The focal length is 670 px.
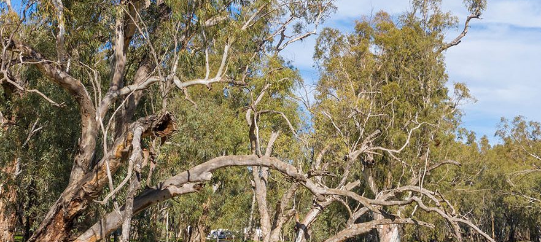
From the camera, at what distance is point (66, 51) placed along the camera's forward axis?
18.0 meters

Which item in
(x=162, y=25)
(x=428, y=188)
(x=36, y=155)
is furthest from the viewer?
(x=428, y=188)

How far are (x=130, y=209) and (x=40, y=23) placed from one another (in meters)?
6.92

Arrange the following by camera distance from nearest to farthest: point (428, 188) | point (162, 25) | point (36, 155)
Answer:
point (162, 25), point (36, 155), point (428, 188)

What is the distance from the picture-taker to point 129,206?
13.1 metres

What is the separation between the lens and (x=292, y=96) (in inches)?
1086

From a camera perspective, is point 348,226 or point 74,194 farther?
point 348,226

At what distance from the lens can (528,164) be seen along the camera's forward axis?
65.7 metres

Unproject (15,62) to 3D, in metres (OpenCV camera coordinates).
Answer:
(-5.66, -1.29, 16.05)

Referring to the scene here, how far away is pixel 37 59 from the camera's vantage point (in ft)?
50.3

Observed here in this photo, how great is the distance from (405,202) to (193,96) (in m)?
20.9

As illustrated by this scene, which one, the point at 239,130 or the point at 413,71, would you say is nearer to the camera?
the point at 239,130

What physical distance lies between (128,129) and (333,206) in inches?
1045

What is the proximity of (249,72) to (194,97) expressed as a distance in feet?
27.1

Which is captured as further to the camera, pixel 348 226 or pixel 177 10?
pixel 348 226

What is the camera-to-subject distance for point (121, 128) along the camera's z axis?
17.1 meters

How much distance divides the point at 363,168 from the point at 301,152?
616 centimetres

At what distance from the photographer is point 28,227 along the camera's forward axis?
75.1ft

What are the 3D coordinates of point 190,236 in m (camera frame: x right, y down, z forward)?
(-3.66, 5.41, 31.73)

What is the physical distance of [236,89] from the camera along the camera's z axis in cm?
3259

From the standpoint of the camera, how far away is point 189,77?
23.6 m

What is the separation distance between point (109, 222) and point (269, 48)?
12498 millimetres

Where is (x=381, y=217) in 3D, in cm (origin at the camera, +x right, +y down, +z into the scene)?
(490, 427, 2907)
